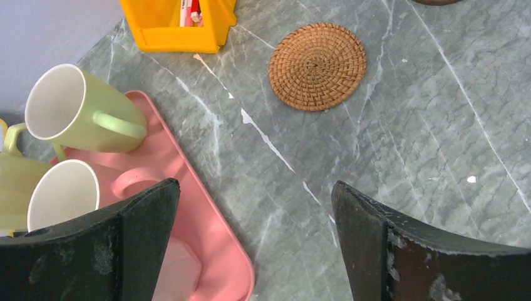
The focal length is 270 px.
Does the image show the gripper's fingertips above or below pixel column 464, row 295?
above
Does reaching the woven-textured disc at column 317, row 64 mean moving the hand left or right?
right
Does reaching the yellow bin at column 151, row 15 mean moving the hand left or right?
left
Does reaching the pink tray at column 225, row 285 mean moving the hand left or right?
left
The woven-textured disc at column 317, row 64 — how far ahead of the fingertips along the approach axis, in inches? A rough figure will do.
around 7 in
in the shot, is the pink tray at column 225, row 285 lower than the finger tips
yes
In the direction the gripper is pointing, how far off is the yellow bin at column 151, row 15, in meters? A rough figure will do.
around 0.28 m
